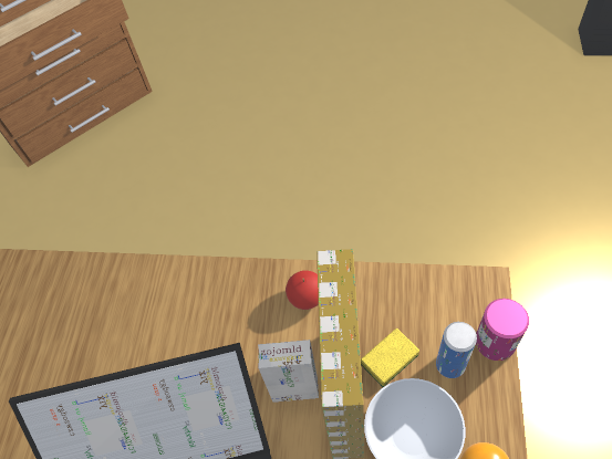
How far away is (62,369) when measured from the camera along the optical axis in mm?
1145

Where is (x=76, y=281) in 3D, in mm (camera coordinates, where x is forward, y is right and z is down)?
(1248, -466, 106)

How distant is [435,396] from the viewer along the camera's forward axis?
1025 mm

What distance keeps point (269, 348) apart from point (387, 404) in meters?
0.244

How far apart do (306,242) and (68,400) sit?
1196 mm

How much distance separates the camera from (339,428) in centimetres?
85.4

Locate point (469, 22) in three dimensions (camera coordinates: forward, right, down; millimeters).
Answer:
(2585, 696, -879)

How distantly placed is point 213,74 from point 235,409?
1.835 metres

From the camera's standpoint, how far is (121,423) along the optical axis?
958 mm

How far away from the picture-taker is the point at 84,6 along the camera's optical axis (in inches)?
76.46

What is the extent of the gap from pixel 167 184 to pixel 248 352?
1.240 meters

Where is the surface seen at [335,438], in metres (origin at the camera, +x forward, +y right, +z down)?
(0.899, 0.045, 0.312)

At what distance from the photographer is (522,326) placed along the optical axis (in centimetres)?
99.8

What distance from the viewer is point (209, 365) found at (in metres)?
0.942

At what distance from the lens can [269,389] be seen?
1.019 m

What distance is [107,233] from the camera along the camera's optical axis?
84.20 inches

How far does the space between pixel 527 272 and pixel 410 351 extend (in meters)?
0.991
